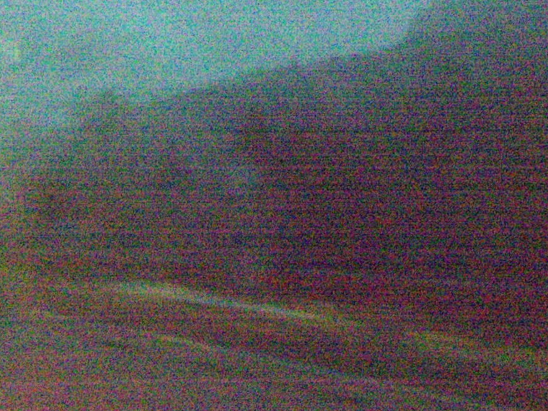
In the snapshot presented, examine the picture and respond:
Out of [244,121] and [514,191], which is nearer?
[514,191]

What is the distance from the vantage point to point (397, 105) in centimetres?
2498

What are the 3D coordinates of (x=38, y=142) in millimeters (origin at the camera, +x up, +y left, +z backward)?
(4145, 16049, -42312)

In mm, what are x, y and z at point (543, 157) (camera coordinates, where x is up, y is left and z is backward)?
(1348, -7734, -17605)

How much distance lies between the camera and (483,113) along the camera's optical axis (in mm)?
22499

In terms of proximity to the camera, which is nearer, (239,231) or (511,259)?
(511,259)

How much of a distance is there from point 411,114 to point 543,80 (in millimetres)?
6593

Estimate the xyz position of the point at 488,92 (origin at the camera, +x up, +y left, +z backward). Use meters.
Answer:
(3.82, -7.49, -21.41)

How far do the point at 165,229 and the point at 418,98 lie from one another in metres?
13.0

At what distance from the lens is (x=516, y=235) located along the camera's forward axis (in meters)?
16.8

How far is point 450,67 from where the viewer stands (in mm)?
21631

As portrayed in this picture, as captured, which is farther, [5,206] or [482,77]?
[5,206]

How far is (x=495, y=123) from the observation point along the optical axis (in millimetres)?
19848

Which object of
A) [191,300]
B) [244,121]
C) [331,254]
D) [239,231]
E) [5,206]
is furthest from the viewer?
[244,121]

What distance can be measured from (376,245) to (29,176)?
28.2m

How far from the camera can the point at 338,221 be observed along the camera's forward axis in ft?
72.0

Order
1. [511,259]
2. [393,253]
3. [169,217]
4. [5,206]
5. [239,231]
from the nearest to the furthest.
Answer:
1. [511,259]
2. [393,253]
3. [239,231]
4. [169,217]
5. [5,206]

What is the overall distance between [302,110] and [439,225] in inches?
295

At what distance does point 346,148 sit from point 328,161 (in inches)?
33.7

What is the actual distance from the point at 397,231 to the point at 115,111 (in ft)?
173

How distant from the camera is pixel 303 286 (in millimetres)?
22363

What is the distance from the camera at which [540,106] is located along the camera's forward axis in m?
19.6

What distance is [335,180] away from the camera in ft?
80.6
